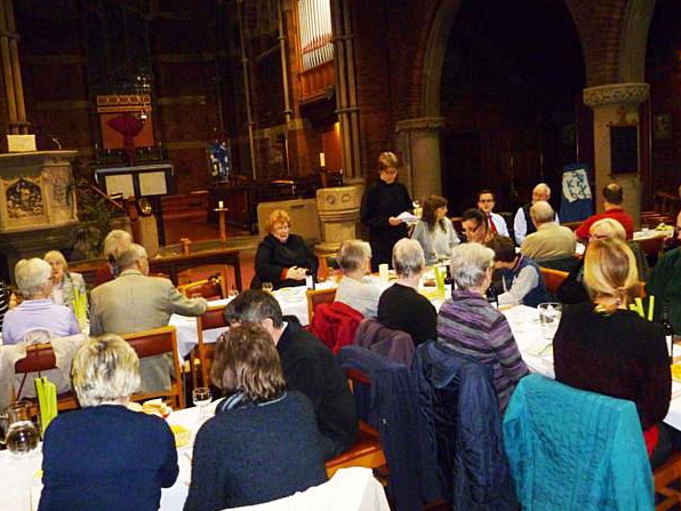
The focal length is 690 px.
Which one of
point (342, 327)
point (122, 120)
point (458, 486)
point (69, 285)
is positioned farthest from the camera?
point (122, 120)

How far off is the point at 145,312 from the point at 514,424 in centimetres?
256

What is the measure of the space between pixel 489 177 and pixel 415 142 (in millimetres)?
2833

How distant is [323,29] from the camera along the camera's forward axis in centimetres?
1391

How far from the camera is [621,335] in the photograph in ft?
8.22

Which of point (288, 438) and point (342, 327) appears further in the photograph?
point (342, 327)

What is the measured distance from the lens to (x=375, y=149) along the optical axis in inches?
471

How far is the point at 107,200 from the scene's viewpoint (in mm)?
11645

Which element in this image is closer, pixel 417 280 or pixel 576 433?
pixel 576 433

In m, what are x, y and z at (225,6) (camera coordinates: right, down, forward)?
(-3.20, -6.94, 19.19)

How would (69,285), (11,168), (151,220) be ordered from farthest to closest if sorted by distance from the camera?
(151,220) > (11,168) > (69,285)

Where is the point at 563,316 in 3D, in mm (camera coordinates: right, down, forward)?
(896, 243, 2765)

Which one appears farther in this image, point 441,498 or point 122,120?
point 122,120

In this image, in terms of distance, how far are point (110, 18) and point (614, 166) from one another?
48.8 ft

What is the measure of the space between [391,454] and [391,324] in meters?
0.78

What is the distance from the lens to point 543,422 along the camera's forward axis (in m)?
2.49

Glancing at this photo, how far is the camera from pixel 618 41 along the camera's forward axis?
7969mm

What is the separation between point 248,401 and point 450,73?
12.1 meters

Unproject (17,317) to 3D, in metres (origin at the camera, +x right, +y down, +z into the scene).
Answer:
(-1.92, 0.37, 4.12)

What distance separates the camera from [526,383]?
2550 millimetres

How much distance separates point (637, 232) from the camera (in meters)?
7.60

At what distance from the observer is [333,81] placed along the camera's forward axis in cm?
1405

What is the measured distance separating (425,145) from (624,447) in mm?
9521
